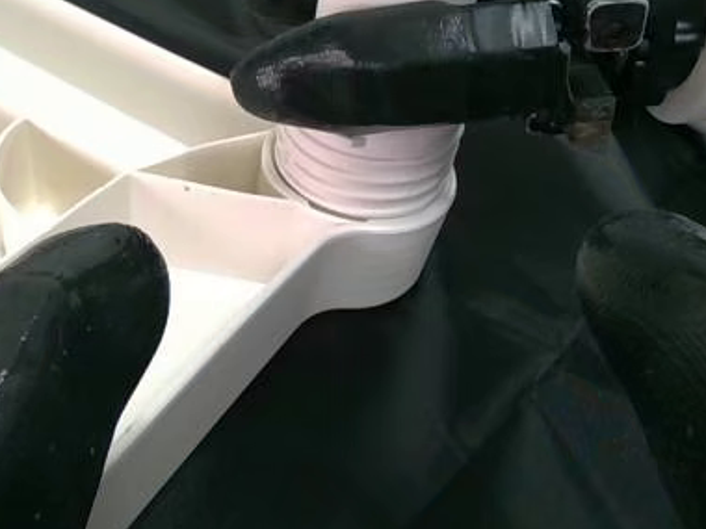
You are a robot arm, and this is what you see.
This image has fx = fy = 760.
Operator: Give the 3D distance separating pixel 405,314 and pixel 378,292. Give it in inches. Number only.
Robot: 0.7
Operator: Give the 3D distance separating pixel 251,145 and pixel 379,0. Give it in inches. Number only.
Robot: 2.6
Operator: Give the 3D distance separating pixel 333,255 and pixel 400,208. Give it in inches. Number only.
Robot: 0.9
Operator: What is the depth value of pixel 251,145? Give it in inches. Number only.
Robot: 8.4
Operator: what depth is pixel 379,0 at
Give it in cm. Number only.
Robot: 16.4
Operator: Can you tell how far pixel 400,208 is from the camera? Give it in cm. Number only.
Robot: 20.0
